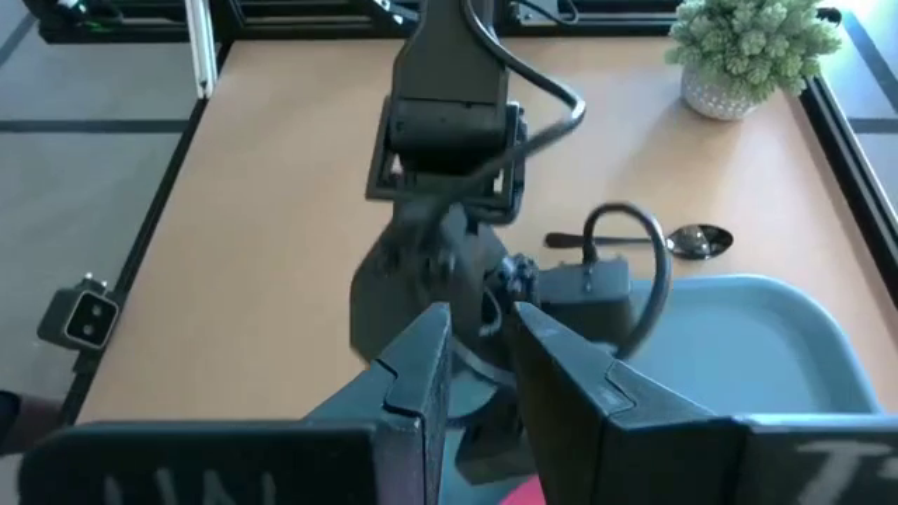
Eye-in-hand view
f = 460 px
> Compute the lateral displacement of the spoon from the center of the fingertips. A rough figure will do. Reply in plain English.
To be in line with the spoon, the fingertips should slide 24 centimeters to the right.
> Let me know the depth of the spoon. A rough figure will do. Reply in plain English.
The spoon is at a depth of 46 centimeters.
